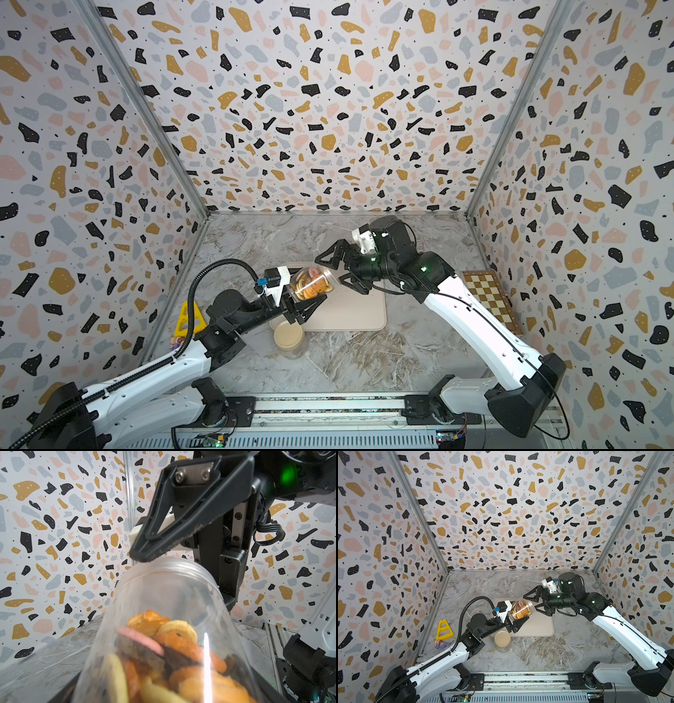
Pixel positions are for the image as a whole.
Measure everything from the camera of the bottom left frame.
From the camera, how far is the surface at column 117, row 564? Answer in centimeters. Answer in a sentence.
From the viewpoint of this photo, the surface at column 117, row 564 is 77.7 cm away.
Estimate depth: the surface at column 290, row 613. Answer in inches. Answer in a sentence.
The z-distance from the camera to the surface at column 290, row 613 is 23.1 in.
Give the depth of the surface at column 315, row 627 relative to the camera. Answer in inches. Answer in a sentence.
In camera coordinates, the surface at column 315, row 627 has a depth of 11.9 in.
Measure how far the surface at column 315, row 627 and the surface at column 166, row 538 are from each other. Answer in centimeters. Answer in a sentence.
The distance from the surface at column 315, row 627 to the surface at column 166, row 538 is 41.5 cm.
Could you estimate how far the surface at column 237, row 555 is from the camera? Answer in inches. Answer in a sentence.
The distance between the lens and the surface at column 237, row 555 is 5.2 in.
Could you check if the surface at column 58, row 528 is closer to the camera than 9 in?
No
